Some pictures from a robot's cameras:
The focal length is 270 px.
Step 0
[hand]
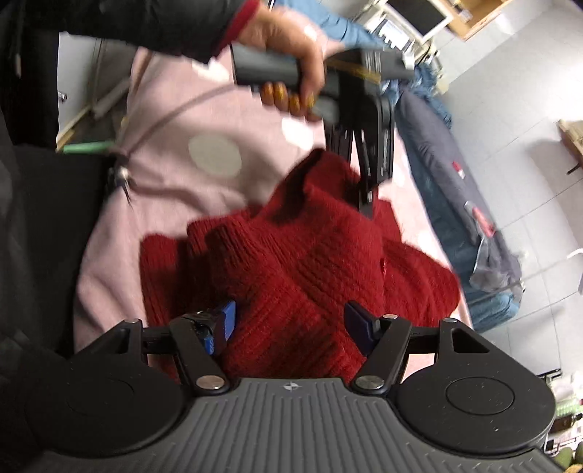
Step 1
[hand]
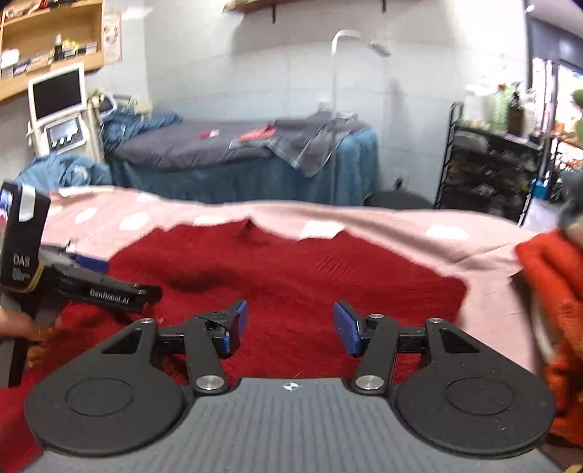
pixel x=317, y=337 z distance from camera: 8.4 in.
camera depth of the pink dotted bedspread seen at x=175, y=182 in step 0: 10.6 in.
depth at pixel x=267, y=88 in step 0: 9.3 in.
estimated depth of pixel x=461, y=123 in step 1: 29.1 in.
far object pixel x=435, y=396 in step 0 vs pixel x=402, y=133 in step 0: Pixel x=402, y=133 in step 0.
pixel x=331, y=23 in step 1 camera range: 45.9 in.
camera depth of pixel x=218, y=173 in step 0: 12.5 in.
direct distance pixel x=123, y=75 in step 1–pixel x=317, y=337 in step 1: 113.5 in.
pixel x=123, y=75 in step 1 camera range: 75.0 in.
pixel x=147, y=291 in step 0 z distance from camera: 8.0 in.
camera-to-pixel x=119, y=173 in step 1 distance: 55.6 in.
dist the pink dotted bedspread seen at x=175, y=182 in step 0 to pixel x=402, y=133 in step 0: 56.7 in.
